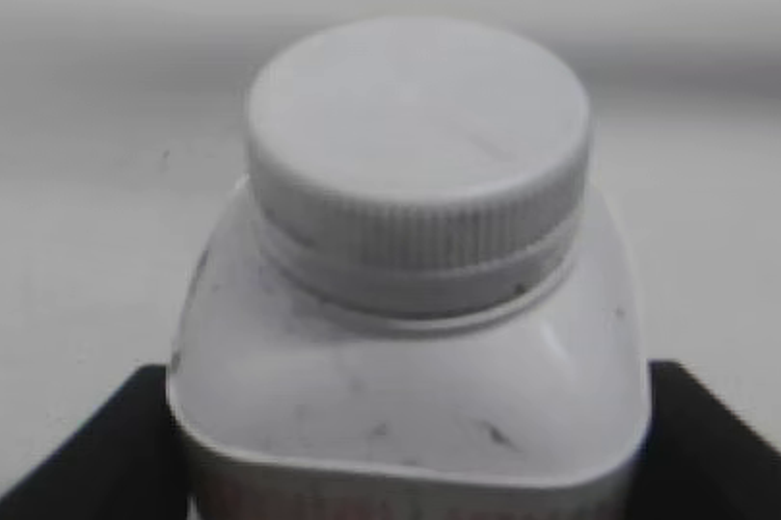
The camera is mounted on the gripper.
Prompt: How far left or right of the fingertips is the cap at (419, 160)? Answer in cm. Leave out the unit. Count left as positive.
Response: -0.1

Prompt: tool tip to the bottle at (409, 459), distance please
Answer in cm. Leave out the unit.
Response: 2.4

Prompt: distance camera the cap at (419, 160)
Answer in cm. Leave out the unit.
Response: 9.3

